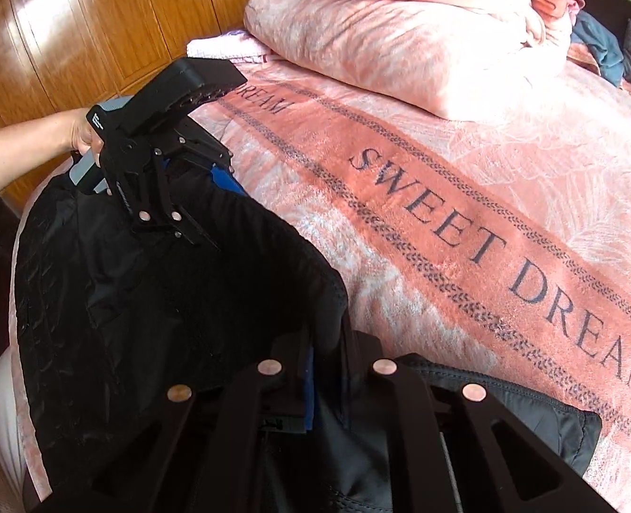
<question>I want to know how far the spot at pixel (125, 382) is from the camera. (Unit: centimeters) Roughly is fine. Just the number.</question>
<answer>18</answer>
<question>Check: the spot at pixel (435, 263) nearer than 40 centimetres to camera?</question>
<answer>Yes</answer>
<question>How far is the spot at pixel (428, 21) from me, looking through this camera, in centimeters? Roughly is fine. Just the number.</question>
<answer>28</answer>
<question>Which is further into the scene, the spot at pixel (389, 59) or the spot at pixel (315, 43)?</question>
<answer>spot at pixel (315, 43)</answer>
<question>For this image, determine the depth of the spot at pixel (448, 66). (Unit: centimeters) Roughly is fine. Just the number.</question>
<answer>28</answer>
